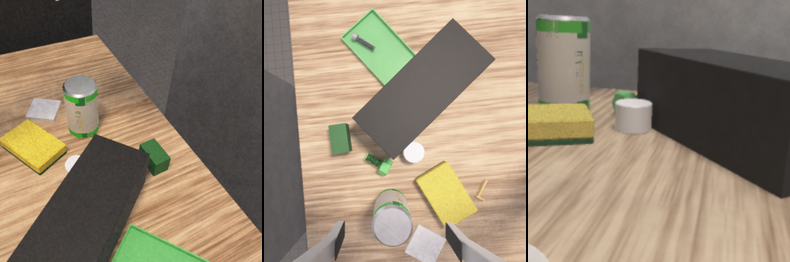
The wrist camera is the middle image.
Tell me the distance from the viewpoint to the tile at x=425, y=244.
The depth is 463 millimeters.
Which object lies further away from the lens, the box at x=423, y=88 or the hex key at x=480, y=191?
The hex key, it's more distant.
how much farther is the cylinder at x=414, y=152 compared to the can at x=391, y=219
Estimated 94 millimeters.
